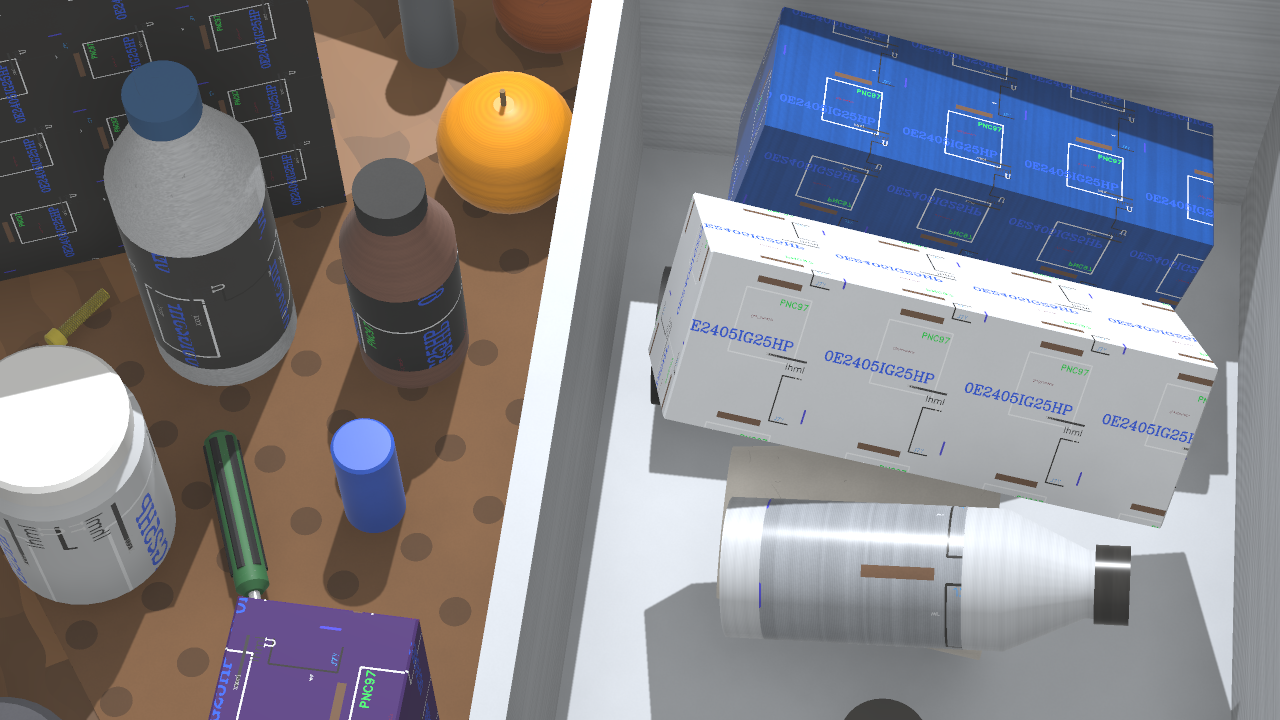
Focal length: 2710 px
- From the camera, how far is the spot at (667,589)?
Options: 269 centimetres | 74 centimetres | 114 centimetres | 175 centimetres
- 114 centimetres
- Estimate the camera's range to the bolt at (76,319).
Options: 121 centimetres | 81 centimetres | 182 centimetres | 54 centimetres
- 121 centimetres
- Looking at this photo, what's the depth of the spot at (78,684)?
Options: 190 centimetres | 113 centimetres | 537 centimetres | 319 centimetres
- 113 centimetres
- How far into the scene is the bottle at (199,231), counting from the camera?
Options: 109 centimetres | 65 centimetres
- 109 centimetres
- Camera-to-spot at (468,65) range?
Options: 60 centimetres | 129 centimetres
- 129 centimetres
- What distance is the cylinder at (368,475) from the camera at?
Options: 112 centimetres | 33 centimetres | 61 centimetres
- 112 centimetres
